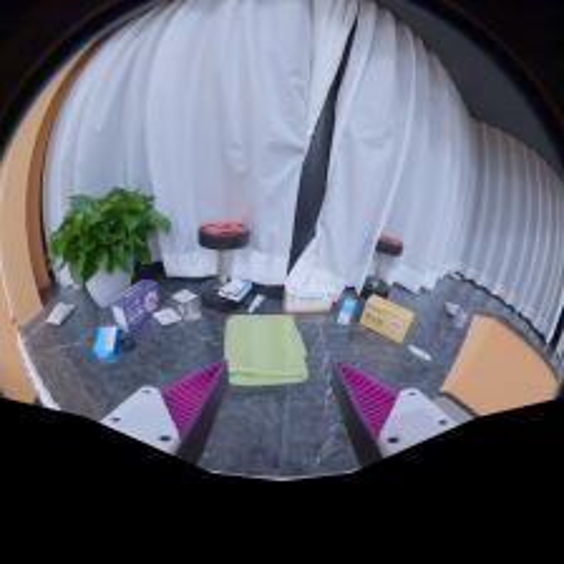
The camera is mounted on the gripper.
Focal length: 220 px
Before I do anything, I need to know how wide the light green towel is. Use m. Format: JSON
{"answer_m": 0.192}
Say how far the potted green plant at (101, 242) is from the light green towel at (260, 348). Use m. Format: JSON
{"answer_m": 0.533}
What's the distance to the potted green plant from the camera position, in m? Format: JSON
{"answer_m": 0.450}
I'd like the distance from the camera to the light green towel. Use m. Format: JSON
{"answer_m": 0.527}
